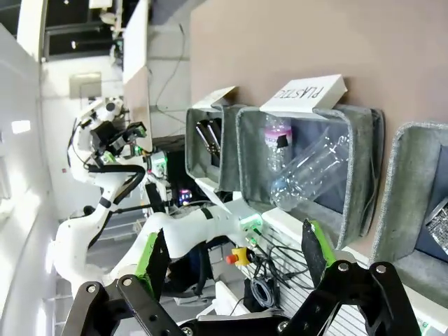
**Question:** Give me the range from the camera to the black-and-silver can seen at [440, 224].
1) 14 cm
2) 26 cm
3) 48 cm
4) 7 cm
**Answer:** 2

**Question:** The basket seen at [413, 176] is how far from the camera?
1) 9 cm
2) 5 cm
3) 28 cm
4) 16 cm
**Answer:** 3

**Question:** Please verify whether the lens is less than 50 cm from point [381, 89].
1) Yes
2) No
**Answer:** 1

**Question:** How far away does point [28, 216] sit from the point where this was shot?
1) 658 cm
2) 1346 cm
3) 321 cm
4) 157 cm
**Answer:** 3

